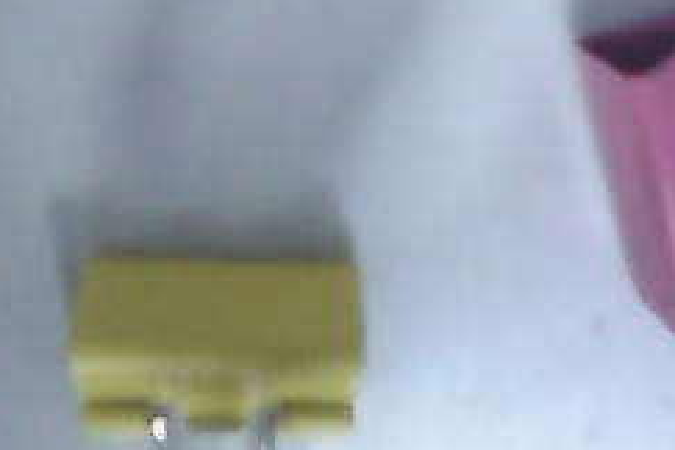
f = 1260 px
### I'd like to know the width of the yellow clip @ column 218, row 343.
Looks like 16 millimetres.

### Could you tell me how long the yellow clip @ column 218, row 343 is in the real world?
close to 25 millimetres

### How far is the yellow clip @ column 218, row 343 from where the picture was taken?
The yellow clip @ column 218, row 343 sits about 110 millimetres away.

